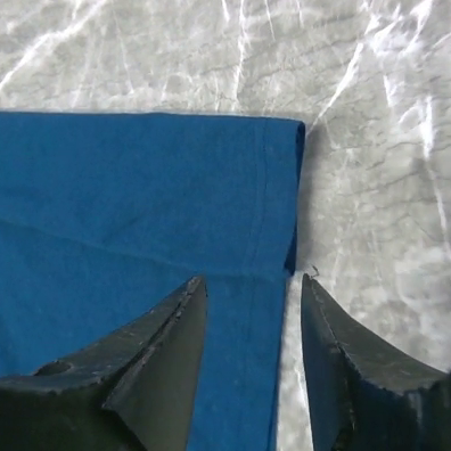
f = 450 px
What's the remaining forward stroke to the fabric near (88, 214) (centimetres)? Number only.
11.0
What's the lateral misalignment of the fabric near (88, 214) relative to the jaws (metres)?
left 0.110
